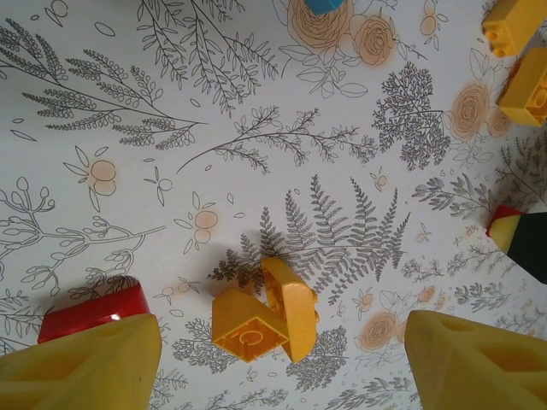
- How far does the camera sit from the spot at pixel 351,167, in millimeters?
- 220 millimeters
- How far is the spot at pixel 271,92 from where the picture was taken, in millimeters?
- 180 millimeters
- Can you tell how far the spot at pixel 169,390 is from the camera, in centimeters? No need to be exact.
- 22 centimeters
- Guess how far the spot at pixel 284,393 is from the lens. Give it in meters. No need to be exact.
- 0.26 meters
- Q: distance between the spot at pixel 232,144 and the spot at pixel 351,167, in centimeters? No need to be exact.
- 8 centimeters
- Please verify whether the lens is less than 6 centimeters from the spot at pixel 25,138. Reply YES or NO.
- NO
